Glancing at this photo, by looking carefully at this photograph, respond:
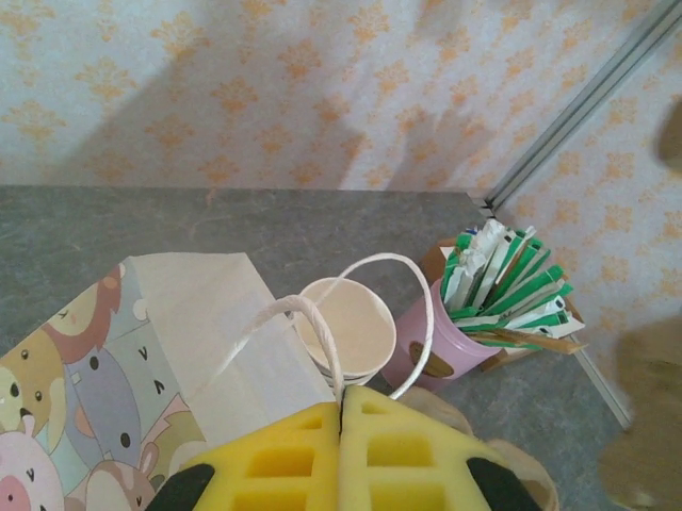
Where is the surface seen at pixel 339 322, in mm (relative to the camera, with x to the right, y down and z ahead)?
(3, 52, 335)

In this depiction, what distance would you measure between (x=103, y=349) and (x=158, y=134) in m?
0.418

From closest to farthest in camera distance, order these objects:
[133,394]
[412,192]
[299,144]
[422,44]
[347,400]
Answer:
[347,400] < [133,394] < [422,44] < [299,144] < [412,192]

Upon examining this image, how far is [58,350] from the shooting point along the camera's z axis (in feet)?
0.658

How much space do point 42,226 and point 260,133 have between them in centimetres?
29.8

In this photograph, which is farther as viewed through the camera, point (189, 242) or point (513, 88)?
point (513, 88)

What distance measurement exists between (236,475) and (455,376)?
1.566 feet

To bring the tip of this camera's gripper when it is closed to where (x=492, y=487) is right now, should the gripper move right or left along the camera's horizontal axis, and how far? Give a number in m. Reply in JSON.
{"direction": "right", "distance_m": 0.020}

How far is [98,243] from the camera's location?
51.4cm

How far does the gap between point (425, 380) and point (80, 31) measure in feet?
1.739

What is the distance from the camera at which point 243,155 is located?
616 mm

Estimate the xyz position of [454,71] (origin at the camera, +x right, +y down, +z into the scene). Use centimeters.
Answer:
(17.8, -27.7, 62.4)

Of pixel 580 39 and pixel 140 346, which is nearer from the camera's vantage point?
pixel 140 346

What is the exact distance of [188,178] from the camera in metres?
0.611

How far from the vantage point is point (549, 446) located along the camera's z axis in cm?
58.6

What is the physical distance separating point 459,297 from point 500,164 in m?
0.538

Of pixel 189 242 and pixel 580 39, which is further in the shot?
pixel 580 39

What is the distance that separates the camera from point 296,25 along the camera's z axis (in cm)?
48.3

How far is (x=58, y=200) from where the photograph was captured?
1.736 feet

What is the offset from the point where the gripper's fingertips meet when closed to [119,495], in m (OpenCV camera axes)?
(-0.091, 0.065, 0.079)

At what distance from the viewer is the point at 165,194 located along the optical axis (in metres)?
0.601

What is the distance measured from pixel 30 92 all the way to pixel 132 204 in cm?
17.1

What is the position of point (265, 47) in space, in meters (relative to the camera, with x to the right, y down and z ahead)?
(-0.083, -0.248, 0.493)

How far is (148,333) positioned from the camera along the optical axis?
0.594ft

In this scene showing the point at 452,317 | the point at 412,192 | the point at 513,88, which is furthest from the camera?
the point at 412,192

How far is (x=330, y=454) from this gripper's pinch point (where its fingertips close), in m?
0.028

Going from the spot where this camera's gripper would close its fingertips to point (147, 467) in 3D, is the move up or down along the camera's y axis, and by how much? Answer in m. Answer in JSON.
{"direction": "down", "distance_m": 0.051}
